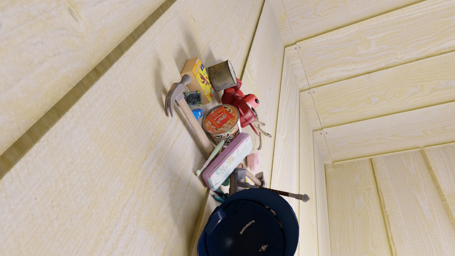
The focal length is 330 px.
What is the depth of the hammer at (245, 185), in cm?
94.6
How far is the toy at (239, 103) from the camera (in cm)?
117.0
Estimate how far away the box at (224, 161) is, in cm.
101.9
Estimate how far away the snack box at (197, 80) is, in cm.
104.9
